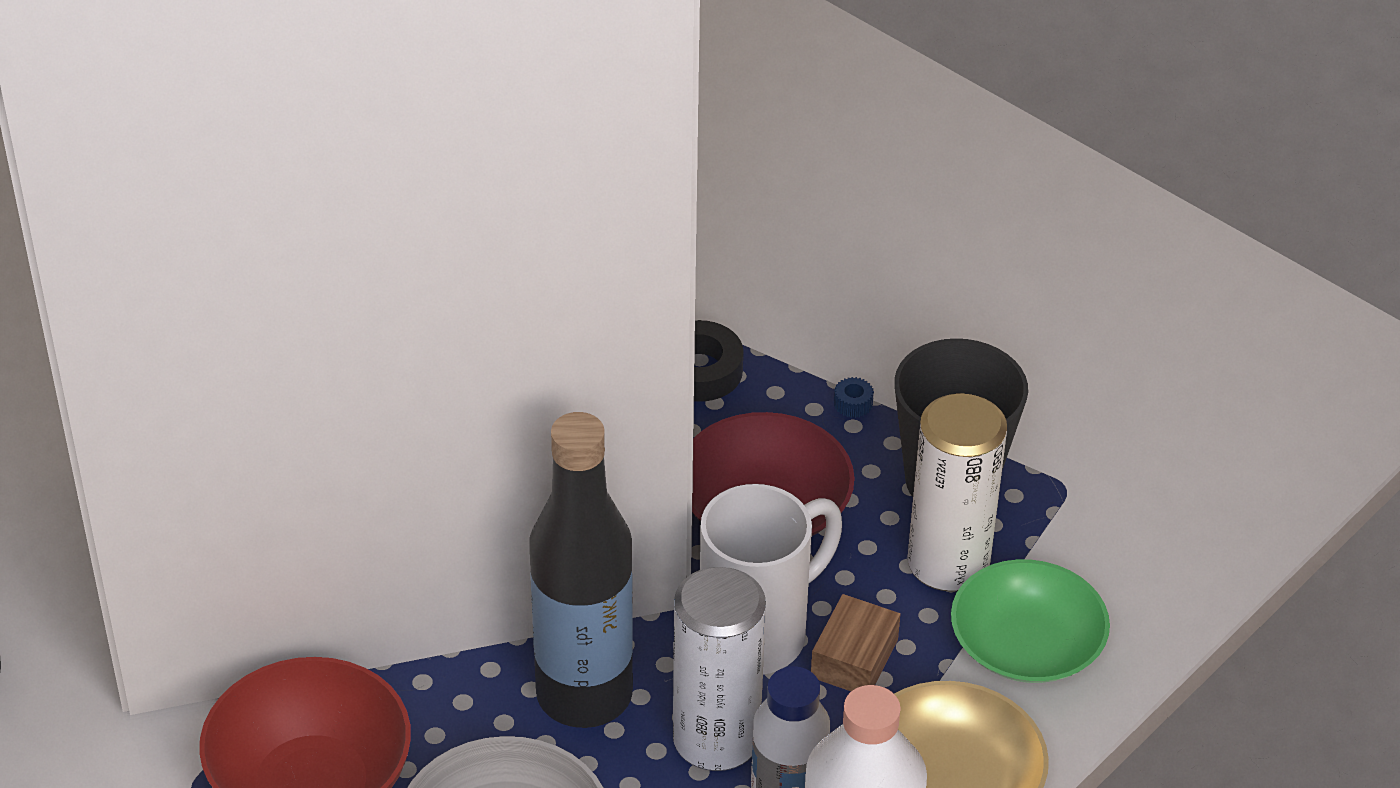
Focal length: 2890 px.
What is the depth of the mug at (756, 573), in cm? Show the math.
True size ≈ 7.2 cm
Opposite edges: (700, 554), (807, 591)
Size in the image = √((807 - 700)² + (591 - 554)²) = 113 px
Distance = focal length × true size / size in the image = 2890 × 7.2 / 113 = 184.1 cm
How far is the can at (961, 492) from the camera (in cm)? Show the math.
True size ≈ 5.2 cm
Opposite edges: (914, 488), (998, 496)
Size in the image = √((998 - 914)² + (496 - 488)²) = 84 px
Distance = focal length × true size / size in the image = 2890 × 5.2 / 84 = 178.9 cm
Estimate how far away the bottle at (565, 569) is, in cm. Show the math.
True size ≈ 5.9 cm
Opposite edges: (530, 570), (631, 569)
Size in the image = √((631 - 530)² + (570 - 569)²) = 101 px
Distance = focal length × true size / size in the image = 2890 × 5.9 / 101 = 168.8 cm
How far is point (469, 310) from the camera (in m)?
1.603
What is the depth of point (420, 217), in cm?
154.5
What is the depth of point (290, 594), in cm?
172.9
